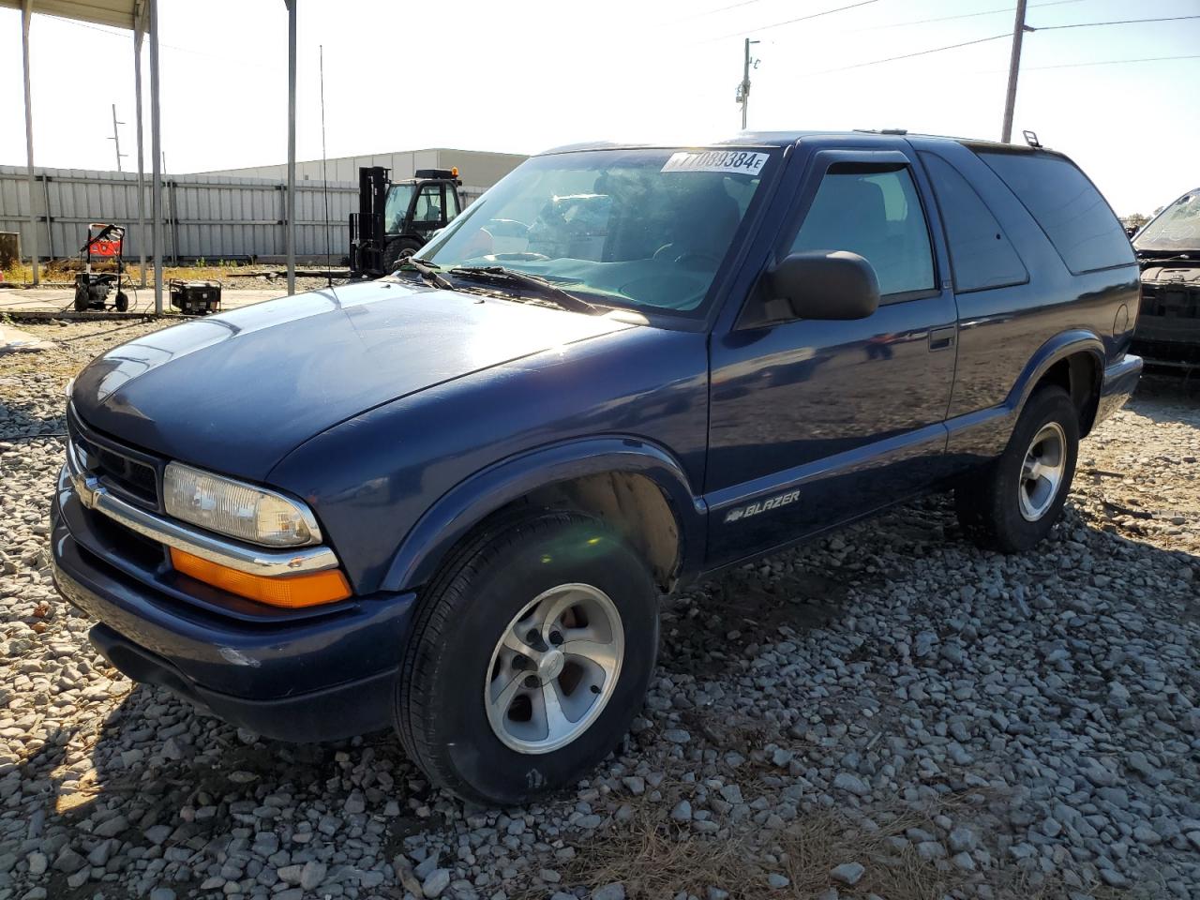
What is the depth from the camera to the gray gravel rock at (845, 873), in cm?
236.7
